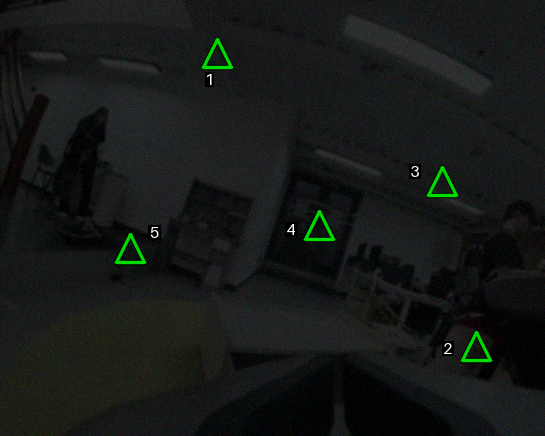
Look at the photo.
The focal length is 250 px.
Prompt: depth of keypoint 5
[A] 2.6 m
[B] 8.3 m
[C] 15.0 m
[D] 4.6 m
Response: [A]

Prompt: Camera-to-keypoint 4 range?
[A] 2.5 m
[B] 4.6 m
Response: [B]

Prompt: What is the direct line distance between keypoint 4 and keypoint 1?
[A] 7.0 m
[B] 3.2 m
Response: [B]

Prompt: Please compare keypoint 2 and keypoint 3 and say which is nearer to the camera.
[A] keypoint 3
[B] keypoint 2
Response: [B]

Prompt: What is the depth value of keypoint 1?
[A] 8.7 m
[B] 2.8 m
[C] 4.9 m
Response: [B]

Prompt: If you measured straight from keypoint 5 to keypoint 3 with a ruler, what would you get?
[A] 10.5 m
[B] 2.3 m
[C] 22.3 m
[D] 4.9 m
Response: [D]

